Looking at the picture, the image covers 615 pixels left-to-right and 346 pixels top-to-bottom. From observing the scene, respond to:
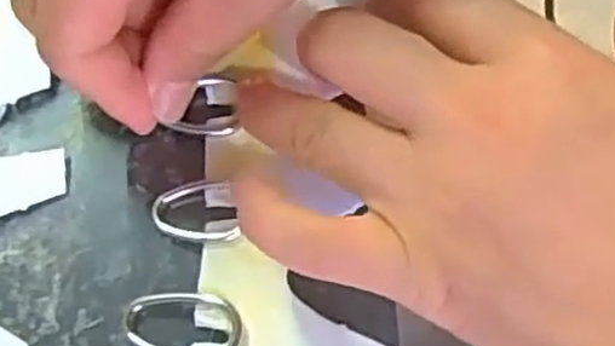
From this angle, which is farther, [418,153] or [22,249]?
[22,249]

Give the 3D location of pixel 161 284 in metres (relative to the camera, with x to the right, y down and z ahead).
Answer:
(-0.040, 0.031, 0.235)

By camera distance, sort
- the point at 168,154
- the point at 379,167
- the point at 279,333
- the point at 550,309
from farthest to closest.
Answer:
1. the point at 168,154
2. the point at 279,333
3. the point at 379,167
4. the point at 550,309

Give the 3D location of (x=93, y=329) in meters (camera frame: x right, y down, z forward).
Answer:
(-0.059, 0.043, 0.231)

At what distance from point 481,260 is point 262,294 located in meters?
0.070

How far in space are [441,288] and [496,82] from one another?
47mm

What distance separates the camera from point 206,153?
0.251 m

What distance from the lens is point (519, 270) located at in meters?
0.178

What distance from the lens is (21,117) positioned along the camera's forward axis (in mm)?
254

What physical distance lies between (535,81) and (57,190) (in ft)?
0.451

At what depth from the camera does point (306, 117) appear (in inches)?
8.49

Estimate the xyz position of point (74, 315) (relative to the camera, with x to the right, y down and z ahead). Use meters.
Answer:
(-0.065, 0.039, 0.233)

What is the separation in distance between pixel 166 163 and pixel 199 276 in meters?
0.037

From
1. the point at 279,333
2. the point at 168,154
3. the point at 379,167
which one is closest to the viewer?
the point at 379,167

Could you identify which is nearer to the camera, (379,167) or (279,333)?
(379,167)

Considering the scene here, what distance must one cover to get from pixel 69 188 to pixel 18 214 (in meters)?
0.016

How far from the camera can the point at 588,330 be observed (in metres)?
0.172

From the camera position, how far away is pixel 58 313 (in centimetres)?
23.3

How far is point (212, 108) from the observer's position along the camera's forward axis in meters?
0.256

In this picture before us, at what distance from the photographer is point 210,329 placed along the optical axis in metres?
0.230

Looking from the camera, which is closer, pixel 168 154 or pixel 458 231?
pixel 458 231

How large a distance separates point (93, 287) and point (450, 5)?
12.2 centimetres

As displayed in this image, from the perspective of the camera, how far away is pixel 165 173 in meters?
0.249
